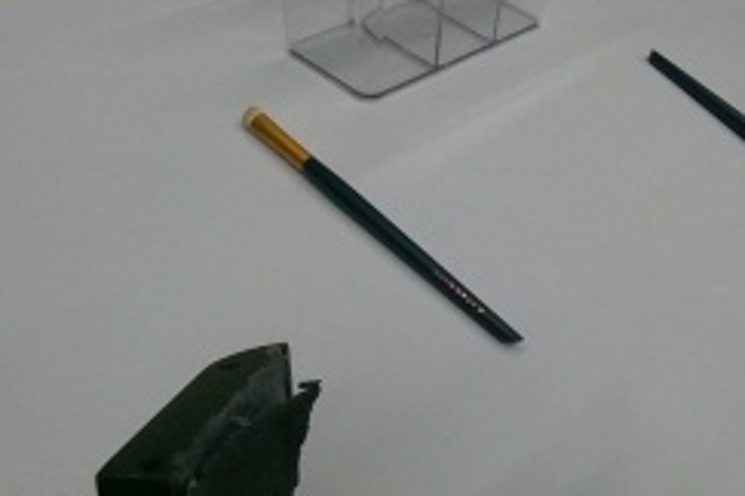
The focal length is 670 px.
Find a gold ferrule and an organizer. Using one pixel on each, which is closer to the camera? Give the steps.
Gold ferrule: at (262, 127), depth ≈ 26.5 cm
Organizer: at (378, 29), depth ≈ 30.3 cm
Compare the depths: 26.5 < 30.3
Closer: gold ferrule
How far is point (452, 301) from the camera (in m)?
0.23
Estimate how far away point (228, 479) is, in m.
0.07
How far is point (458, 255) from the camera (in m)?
0.24
